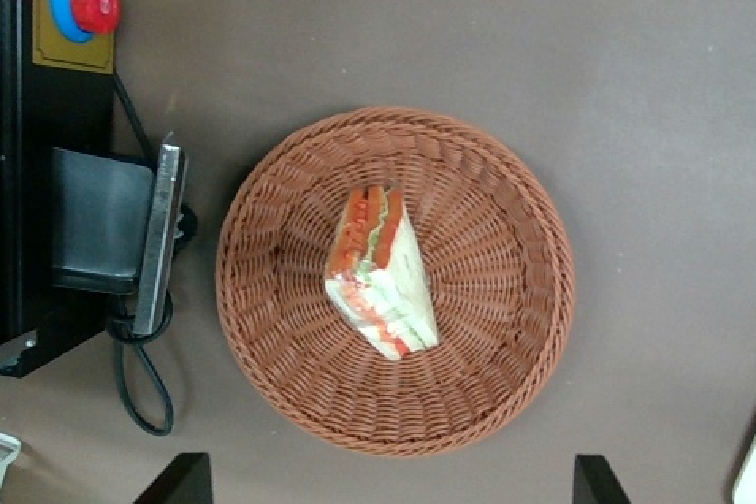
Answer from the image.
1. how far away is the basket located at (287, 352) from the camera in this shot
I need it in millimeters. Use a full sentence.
The basket located at (287, 352) is at a depth of 550 millimeters.
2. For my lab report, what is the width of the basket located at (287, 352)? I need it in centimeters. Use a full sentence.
The basket located at (287, 352) measures 29.2 centimeters across.
